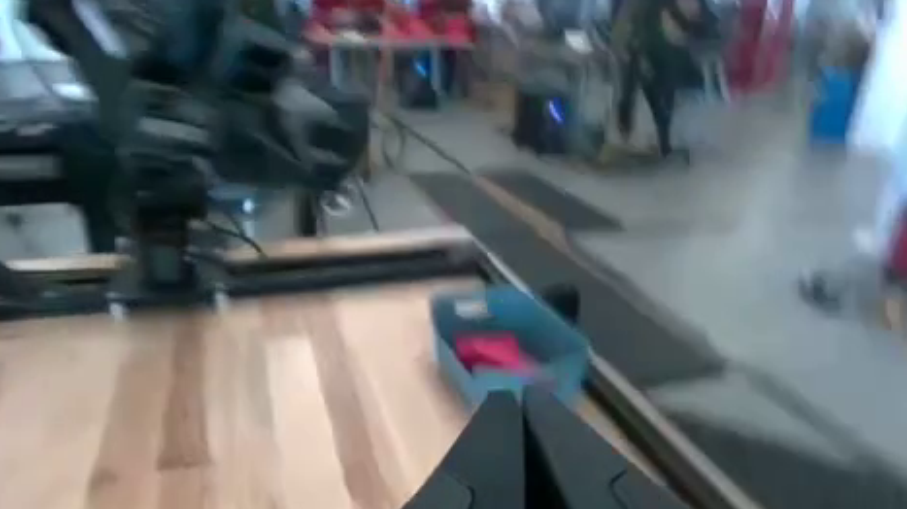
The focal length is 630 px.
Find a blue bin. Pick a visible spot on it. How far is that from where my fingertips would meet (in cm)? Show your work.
Where the fingertips would meet: at (506, 417), depth ~ 10.9 cm
Blue bin: at (500, 307), depth ~ 68.7 cm
Ahead = object depth - fingertip depth = 68.7 - 10.9 = 57.8 cm
Right of the fingertips ~ 4.9 cm
Down from the fingertips ~ -2.1 cm
Straight-line distance = sqrt(ahead**2 + right**2 + down**2) = sqrt(57.8**2 + 4.9**2 + (-2.1)**2) = 58.0 cm
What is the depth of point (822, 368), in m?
2.598
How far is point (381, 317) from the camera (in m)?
0.738
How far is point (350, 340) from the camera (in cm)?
68.0
